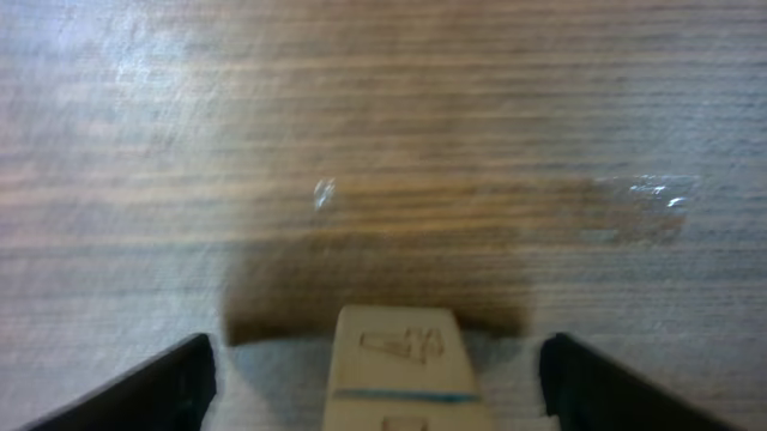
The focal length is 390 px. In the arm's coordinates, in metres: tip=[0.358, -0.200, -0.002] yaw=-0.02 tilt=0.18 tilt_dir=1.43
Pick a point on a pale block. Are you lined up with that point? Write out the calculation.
Pale block: pixel (394, 354)
Spot straight below the gripper: (381, 333)
Offset right in the picture ≈ 0.002 m
Offset up in the picture ≈ 0.007 m, ignoring height (the point only appears below the landing spot because of the viewpoint)
Picture right, in the arm's axes = (cos(yaw), sin(yaw)) = (cos(-0.02), sin(-0.02)) = (1.000, -0.020)
Picture up, in the arm's axes = (-sin(yaw), cos(yaw)) = (0.020, 1.000)
Move = offset right × picture right + offset up × picture up = 0.002 × (1.000, -0.020) + 0.007 × (0.020, 1.000) = (0.002, 0.007) m
Goal = tip + move = (0.358, -0.200) + (0.002, 0.007) = (0.360, -0.193) m
Length of the move = √(0.002² + 0.007²) = 0.007 m
Lined up (within 0.02 m)? 0.007 < 0.02, so yes
